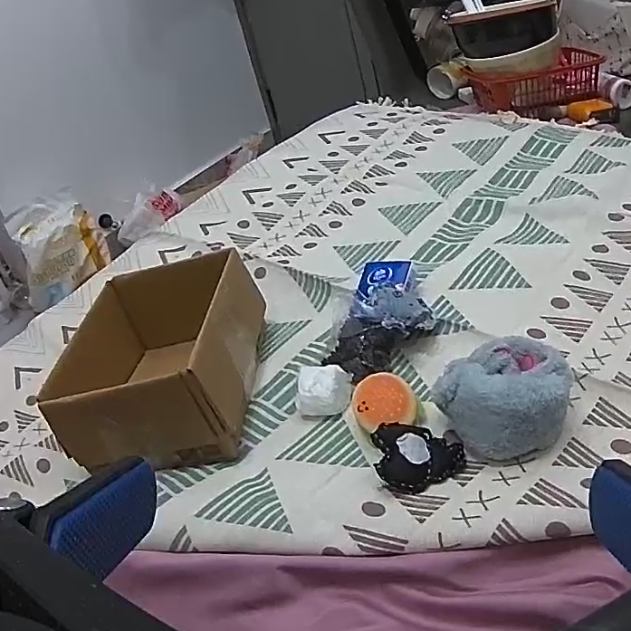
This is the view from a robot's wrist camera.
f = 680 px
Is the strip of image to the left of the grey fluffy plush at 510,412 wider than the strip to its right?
yes
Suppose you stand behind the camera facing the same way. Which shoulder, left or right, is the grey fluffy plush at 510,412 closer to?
right
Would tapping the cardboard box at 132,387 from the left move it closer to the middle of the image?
yes
